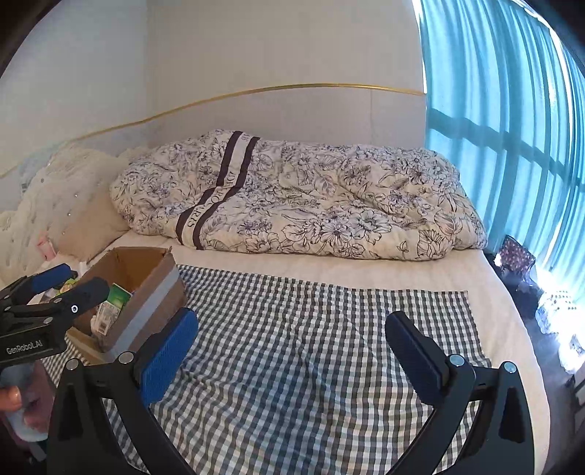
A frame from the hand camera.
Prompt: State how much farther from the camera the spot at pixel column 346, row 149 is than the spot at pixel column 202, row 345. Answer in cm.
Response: Something like 48.8 centimeters.

